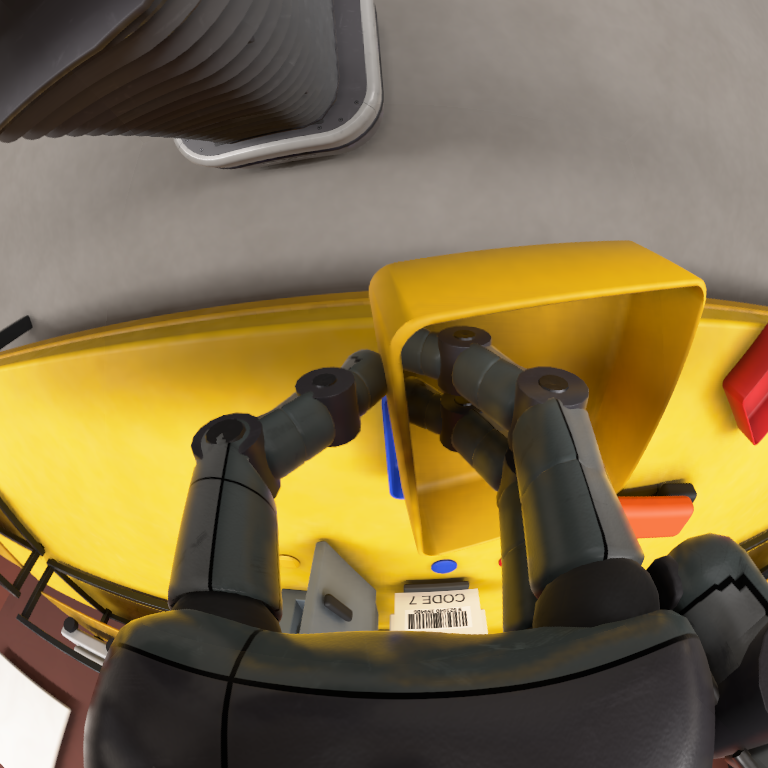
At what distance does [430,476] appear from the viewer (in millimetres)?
186

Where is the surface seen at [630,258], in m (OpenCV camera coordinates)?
(0.087, -0.044, 0.099)

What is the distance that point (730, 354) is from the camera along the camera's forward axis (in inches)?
10.76

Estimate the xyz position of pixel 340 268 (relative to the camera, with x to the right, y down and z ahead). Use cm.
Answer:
(-12.4, -33.1, 98.0)

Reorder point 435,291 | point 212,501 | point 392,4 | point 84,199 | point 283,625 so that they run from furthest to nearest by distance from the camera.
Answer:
point 84,199
point 392,4
point 283,625
point 435,291
point 212,501

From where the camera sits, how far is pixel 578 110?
2.257 ft

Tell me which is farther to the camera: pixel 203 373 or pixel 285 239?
pixel 285 239

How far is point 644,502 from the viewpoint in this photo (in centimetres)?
34.5

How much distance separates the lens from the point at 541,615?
38mm

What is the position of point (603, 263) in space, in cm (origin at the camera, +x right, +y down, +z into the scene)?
(7.1, -3.9, 9.6)

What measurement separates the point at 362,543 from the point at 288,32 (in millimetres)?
641

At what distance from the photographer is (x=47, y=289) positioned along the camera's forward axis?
988mm

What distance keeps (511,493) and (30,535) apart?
1.25m

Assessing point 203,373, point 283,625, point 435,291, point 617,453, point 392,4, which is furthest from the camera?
point 392,4

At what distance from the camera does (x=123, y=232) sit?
2.952 feet

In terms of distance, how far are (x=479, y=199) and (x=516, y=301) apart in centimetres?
94.4

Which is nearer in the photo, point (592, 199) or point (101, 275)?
point (592, 199)

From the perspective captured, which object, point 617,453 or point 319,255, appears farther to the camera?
point 319,255

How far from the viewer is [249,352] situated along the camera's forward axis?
297 millimetres

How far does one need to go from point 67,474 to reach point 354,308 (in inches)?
22.41

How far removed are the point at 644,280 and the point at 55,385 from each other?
565 millimetres

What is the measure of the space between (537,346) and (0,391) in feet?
2.38

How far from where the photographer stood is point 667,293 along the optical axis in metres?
0.11
